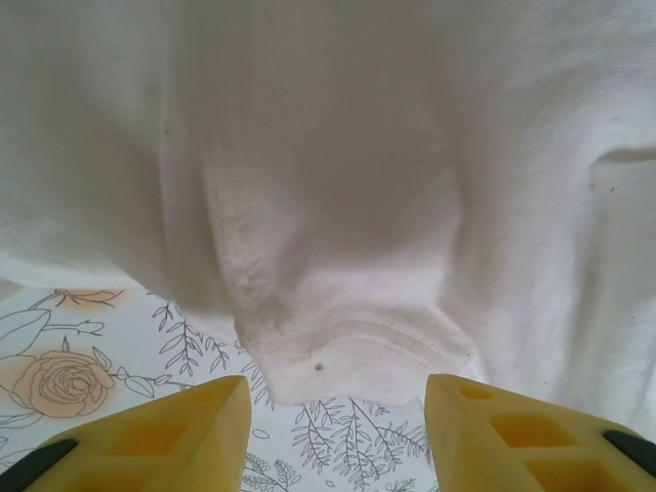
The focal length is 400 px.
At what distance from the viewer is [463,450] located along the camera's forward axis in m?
0.068

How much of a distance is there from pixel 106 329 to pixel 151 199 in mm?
55

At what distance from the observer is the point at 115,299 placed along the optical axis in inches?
5.07

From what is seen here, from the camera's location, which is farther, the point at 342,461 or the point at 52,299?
the point at 342,461

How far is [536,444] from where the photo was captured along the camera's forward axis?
71 mm

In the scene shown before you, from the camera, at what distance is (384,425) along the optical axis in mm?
180

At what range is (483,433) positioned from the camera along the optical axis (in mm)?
63

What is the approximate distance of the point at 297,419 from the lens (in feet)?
0.541

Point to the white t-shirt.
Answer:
(349, 349)

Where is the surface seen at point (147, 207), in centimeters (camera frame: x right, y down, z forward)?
(-4.9, -1.0, 10.5)

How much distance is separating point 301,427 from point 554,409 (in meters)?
0.119

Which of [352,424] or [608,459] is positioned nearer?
[608,459]

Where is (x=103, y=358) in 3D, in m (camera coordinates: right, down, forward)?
(-0.077, 0.038, 0.134)

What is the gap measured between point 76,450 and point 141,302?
0.076 meters

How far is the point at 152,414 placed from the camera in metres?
0.071

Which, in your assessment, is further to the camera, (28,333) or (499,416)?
(28,333)

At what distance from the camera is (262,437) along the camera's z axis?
0.163 m
